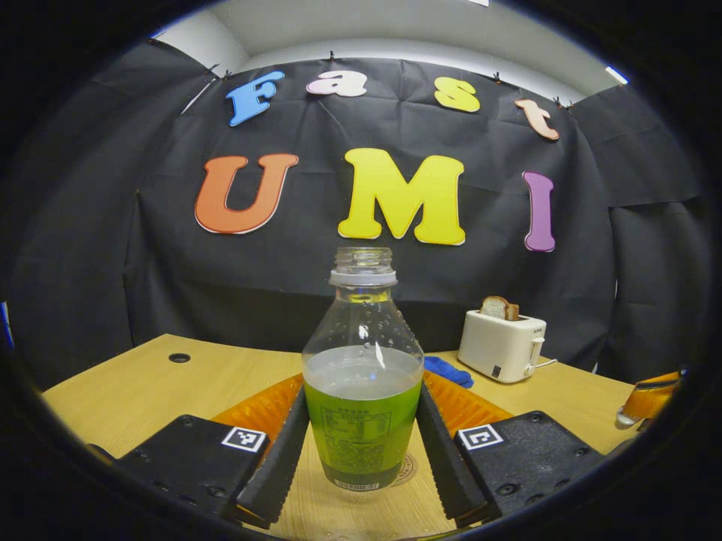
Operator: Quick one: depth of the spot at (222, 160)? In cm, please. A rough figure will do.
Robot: 52
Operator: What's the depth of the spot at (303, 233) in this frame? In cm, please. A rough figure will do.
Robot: 52
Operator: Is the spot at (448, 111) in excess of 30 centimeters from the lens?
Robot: Yes
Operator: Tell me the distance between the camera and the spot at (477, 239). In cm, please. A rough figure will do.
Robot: 57
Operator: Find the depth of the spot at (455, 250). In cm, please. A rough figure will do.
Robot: 56
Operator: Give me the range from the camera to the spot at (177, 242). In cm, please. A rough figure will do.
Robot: 49
